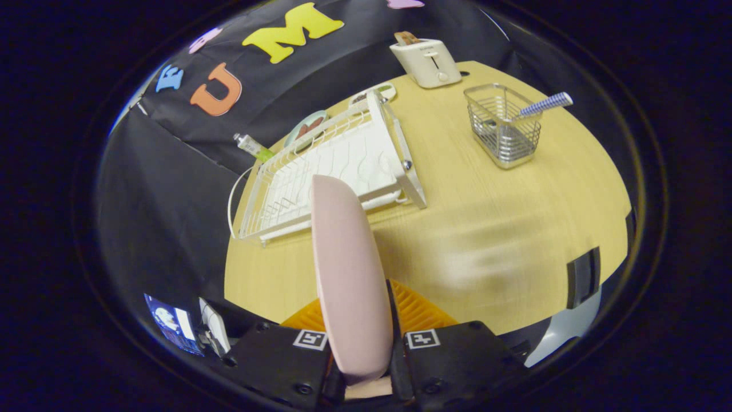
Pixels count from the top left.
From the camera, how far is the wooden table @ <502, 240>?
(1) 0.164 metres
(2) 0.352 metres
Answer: 1
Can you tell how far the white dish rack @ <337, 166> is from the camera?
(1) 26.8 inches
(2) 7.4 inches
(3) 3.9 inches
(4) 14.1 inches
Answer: 4
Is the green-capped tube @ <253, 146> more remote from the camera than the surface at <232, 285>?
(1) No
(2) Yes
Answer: 2
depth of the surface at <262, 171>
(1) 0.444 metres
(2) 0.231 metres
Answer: 1
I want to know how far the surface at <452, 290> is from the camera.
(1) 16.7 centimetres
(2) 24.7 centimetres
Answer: 1
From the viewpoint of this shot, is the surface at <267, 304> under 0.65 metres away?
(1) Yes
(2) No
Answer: 1
